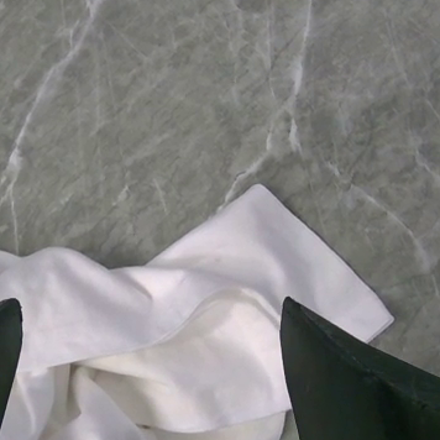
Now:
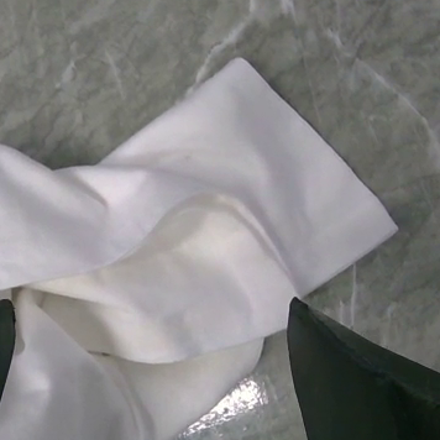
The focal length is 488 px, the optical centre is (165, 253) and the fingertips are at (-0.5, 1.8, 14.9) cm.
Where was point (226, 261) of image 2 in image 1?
[250, 346]
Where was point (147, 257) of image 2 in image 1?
[184, 341]
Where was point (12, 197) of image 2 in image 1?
[76, 289]
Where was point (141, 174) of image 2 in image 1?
[180, 273]
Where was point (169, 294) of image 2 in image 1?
[202, 372]
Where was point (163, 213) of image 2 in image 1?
[198, 302]
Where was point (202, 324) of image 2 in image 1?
[229, 399]
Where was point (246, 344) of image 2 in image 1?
[268, 418]
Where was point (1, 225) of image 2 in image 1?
[66, 312]
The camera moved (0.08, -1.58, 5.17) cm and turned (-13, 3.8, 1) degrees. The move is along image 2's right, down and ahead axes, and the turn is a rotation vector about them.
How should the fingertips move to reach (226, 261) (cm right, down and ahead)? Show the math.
Match in image 1: (250, 346)
Lens distortion: small
Without the rotation = (250, 346) rotated by (13, -3.8, -1) degrees = (216, 233)
Shift in y = 233 − 261 = -28 px
Pixels from centre = 233 − 253 = -20 px
Depth = (focal length × move down − pixels from centre × move ahead) ÷ shift = (488 × (-1.58) − (-20) × 5.17) ÷ (-28) = (-771.04 − (-103.4)) ÷ (-28) = -667.64 ÷ (-28) = 23.8 cm
Right of the camera = (x − centre x) × depth ÷ focal length = (226 − 165) × 23.8 ÷ 488 = 3.0 cm
Down from the camera = (y − centre y) × depth ÷ focal length = (261 − 253) × 23.8 ÷ 488 = 0.4 cm
Offset = (right, down, depth) − fingertips = (3.0, 0.4, 23.8) − (-0.5, 1.8, 14.9) = (3.5, -1.4, 8.9) cm
Between the fingers? no
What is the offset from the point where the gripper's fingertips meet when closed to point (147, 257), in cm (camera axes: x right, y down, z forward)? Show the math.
Match in image 1: (184, 341)
Lens distortion: small
Without the rotation = (184, 341) rotated by (13, -3.8, -1) degrees = (152, 229)
Shift in y = 229 − 257 = -28 px
Pixels from centre = 229 − 253 = -24 px
Depth = (focal length × move down − pixels from centre × move ahead) ÷ shift = (488 × (-1.58) − (-24) × 5.17) ÷ (-28) = (-771.04 − (-124.08)) ÷ (-28) = -646.96 ÷ (-28) = 23.1 cm
Right of the camera = (x − centre x) × depth ÷ focal length = (147 − 165) × 23.1 ÷ 488 = -0.9 cm
Down from the camera = (y − centre y) × depth ÷ focal length = (257 − 253) × 23.1 ÷ 488 = 0.2 cm
Offset = (right, down, depth) − fingertips = (-0.9, 0.2, 23.1) − (-0.5, 1.8, 14.9) = (-0.4, -1.6, 8.2) cm
Between the fingers? no
